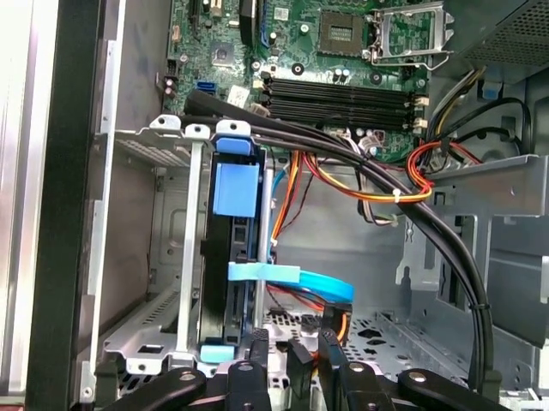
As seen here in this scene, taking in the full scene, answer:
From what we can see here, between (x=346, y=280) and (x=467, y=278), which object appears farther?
(x=346, y=280)

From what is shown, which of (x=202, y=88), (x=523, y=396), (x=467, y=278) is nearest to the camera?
(x=523, y=396)

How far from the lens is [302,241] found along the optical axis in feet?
1.090

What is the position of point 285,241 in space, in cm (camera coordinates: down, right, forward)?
(3.2, 1.0, 33.1)

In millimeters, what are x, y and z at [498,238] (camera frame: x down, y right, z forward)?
(18, 143, 214)

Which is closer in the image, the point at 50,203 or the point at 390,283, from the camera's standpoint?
the point at 50,203

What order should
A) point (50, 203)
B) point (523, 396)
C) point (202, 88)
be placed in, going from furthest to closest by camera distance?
point (202, 88) → point (523, 396) → point (50, 203)

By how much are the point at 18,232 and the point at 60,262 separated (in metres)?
0.225

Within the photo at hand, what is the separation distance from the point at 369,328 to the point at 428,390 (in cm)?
21.5

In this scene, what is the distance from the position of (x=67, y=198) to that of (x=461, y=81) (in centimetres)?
33.4

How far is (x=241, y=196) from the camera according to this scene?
0.565 ft

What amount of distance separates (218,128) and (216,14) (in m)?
0.193

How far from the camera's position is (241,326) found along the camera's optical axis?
17.7cm

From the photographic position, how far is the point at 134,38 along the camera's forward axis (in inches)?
8.99

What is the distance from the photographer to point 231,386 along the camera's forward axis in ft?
0.312

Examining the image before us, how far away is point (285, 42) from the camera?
1.036 ft

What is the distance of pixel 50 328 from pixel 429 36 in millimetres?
360

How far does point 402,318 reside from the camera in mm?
332

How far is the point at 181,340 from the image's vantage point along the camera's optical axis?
173 mm

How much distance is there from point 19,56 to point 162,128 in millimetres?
259

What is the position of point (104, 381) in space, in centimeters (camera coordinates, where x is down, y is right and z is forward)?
(8.1, -8.0, 15.7)

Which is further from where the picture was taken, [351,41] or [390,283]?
[390,283]

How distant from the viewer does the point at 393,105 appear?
1.032 ft
